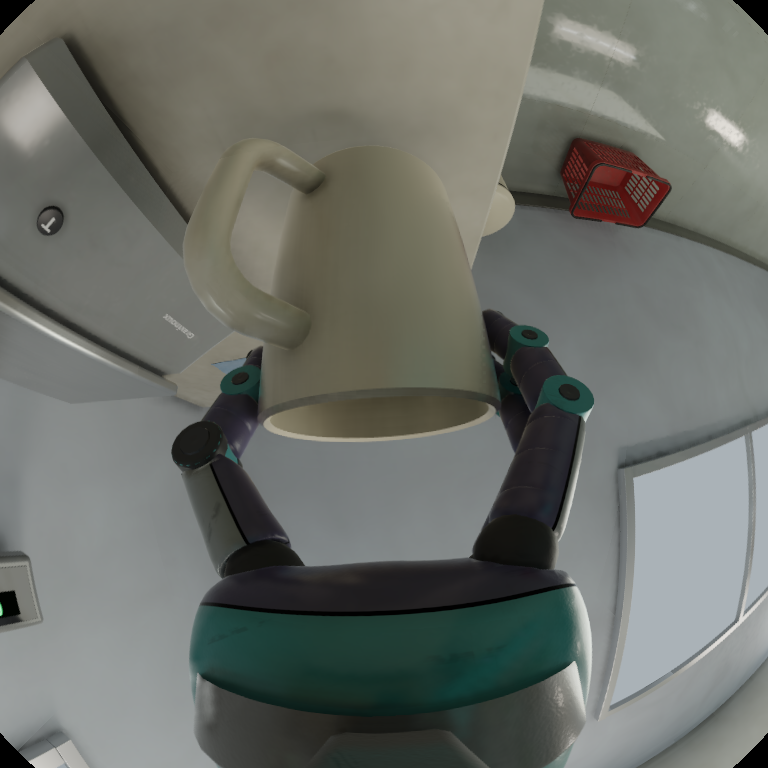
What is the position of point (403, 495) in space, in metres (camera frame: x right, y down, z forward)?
(0.054, 0.306, 0.821)

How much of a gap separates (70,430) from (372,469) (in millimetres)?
731

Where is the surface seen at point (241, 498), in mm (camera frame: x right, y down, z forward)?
(-32, 26, 63)

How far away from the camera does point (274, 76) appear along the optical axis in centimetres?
9.8

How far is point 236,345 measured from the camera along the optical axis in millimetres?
423

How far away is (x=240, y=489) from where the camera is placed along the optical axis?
6.5 cm

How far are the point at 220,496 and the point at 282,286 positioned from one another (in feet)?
0.202

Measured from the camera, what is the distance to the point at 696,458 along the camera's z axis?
0.763m

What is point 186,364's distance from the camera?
0.893 feet

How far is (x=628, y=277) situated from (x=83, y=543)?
1847mm

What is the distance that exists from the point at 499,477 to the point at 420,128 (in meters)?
0.853

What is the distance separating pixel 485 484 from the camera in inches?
32.17

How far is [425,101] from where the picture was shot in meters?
0.123

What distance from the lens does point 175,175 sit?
5.69 inches

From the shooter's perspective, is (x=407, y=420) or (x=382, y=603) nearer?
(x=382, y=603)

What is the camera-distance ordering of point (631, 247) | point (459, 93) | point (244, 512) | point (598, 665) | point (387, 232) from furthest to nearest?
point (631, 247), point (598, 665), point (459, 93), point (387, 232), point (244, 512)

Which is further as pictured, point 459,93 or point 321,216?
point 459,93

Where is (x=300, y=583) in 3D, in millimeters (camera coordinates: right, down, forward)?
(-13, 30, 40)

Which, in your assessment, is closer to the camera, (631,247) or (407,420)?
(407,420)

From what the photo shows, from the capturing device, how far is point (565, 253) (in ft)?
3.354

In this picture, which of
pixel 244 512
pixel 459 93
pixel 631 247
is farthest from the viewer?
pixel 631 247

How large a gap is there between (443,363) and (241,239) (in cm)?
23.1

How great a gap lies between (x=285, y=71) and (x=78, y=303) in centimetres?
19.4
